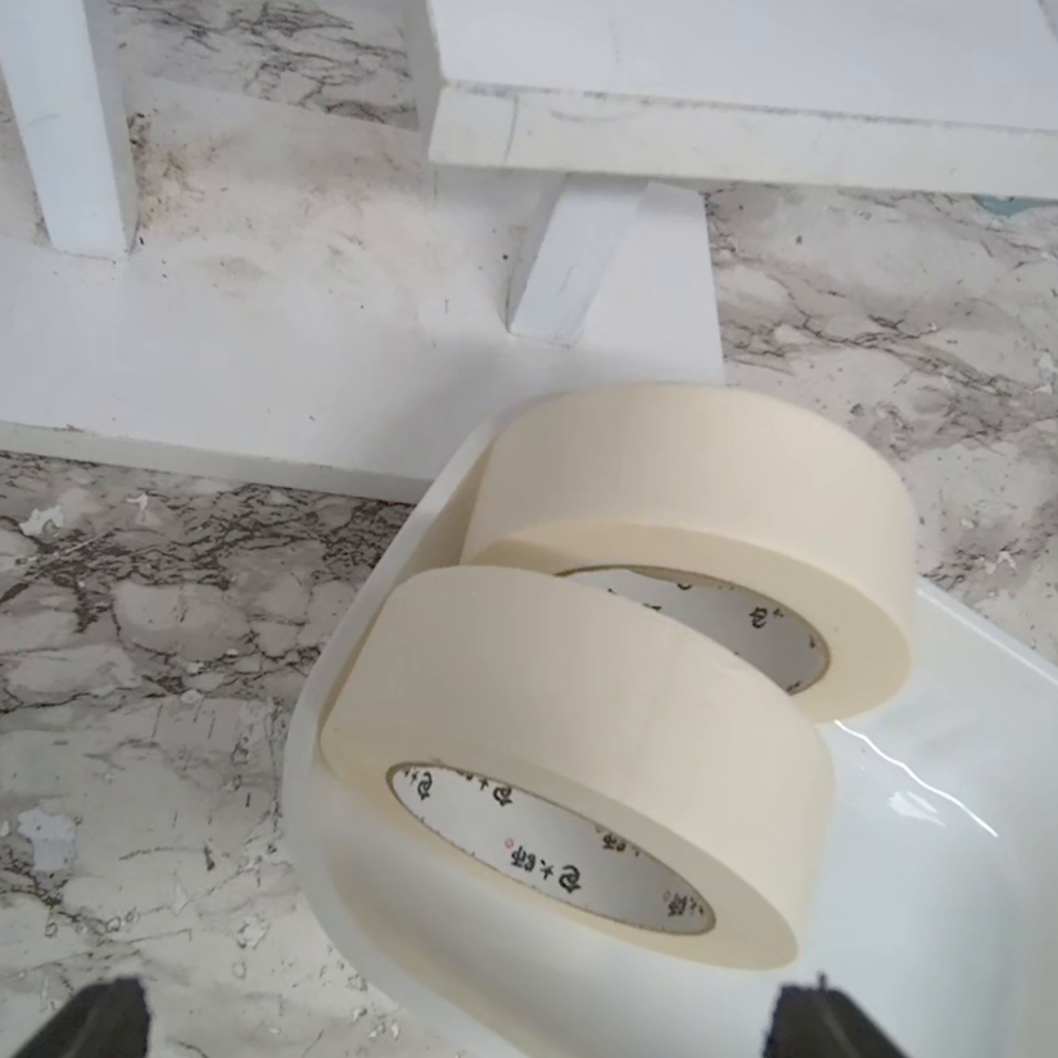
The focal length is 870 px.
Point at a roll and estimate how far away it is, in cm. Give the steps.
Position in the image: (561, 735)
Opposite edges: (358, 652), (821, 858)
Apparent size = sqrt((821 - 358)^2 + (858 - 652)^2) = 507 px
True size ≈ 10.4 cm
Depth = focal length * true size / apparent size = 870 * 10.4 / 507 = 17.8 cm
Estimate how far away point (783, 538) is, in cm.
18.4
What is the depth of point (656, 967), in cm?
25.2
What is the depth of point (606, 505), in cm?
19.2
